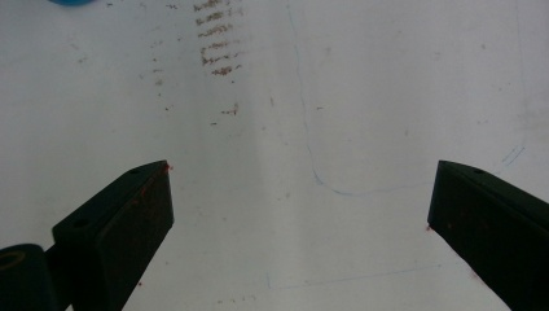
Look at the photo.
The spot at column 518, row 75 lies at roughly 9.5 inches from the camera.
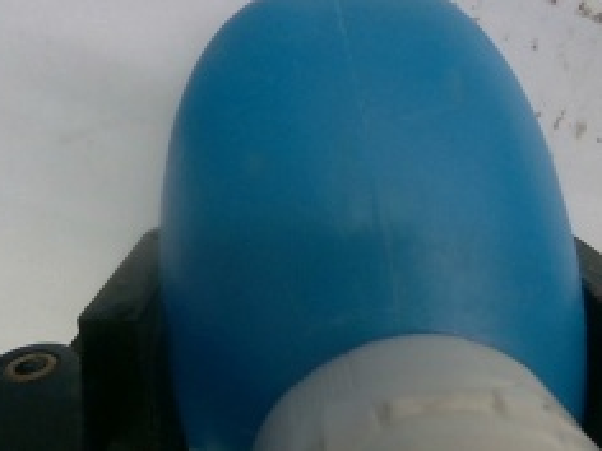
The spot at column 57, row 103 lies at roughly 8.2 inches from the camera.
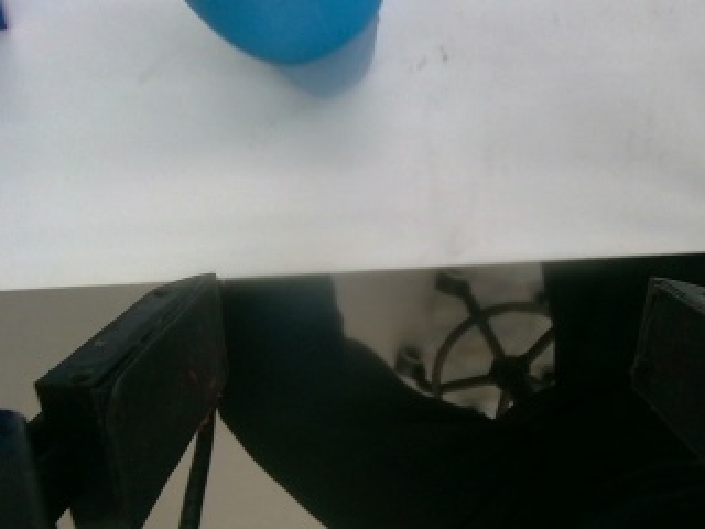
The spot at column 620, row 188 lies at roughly 12.1 inches from the camera.
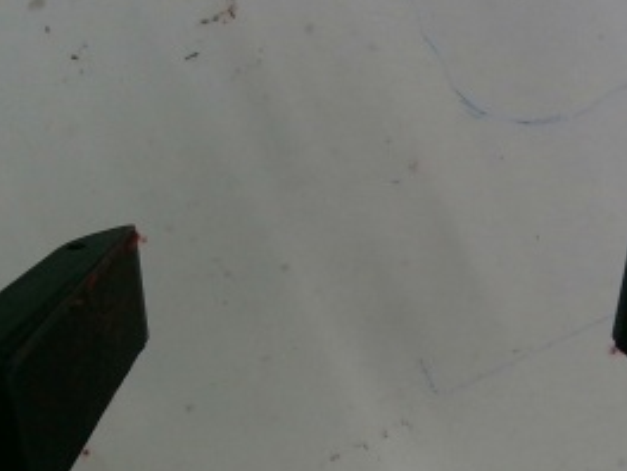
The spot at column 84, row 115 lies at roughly 8.1 inches from the camera.
